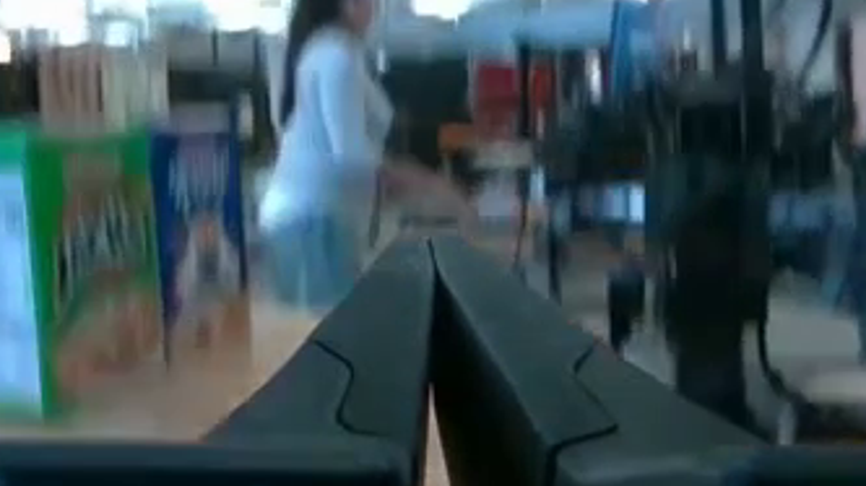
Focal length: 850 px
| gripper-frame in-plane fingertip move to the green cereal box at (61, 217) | Left 13.6 centimetres, down 10.0 centimetres. |
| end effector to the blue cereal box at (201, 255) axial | 29.8 centimetres. |
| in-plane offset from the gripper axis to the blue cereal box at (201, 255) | Left 9.5 centimetres, down 16.0 centimetres. |
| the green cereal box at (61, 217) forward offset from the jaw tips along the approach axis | 22.2 centimetres. |
